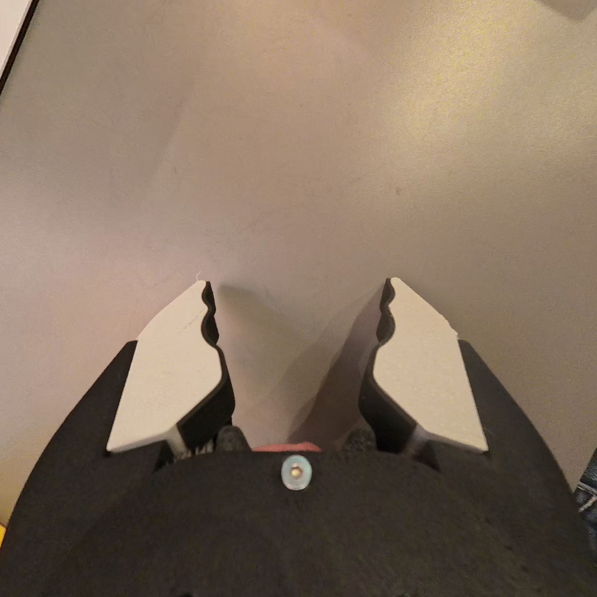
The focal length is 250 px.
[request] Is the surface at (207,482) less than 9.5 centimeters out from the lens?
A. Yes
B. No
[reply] A
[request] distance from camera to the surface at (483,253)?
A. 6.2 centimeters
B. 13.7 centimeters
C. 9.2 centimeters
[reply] B
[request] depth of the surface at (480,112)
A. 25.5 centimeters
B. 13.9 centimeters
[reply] B
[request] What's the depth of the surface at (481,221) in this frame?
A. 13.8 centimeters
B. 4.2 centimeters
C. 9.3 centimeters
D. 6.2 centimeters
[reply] A
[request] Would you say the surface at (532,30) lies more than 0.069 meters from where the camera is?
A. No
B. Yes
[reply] B
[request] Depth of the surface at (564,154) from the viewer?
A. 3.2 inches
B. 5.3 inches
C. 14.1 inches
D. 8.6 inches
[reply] B
